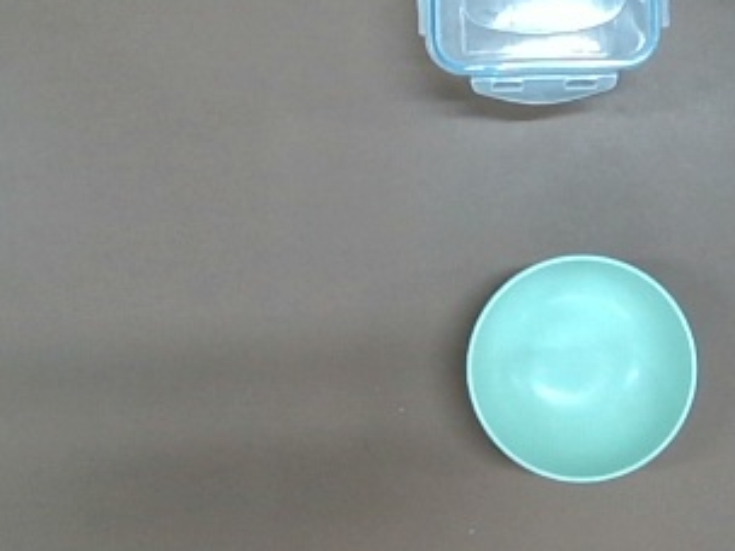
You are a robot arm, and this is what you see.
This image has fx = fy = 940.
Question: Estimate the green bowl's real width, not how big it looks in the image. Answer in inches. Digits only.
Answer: 5.4

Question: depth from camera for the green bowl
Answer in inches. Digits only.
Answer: 23.0

